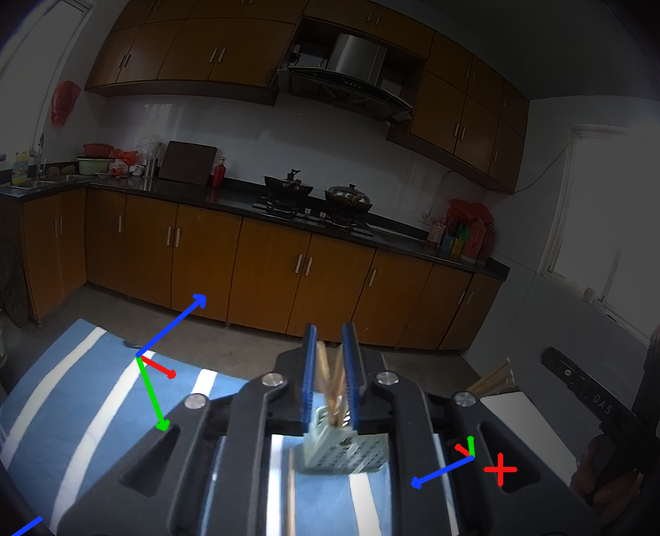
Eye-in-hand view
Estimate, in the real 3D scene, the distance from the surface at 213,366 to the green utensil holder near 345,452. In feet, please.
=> 3.8 ft
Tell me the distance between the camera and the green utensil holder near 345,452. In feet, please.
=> 0.8 ft
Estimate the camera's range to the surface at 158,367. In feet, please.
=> 1.2 ft
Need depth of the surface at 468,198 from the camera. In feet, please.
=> 6.6 ft
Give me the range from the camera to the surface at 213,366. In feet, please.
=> 3.8 ft
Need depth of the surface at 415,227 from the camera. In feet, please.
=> 6.7 ft
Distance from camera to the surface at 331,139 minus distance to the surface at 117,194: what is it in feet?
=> 2.1 ft
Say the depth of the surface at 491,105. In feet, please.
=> 4.5 ft
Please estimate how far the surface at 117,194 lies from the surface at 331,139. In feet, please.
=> 5.0 ft
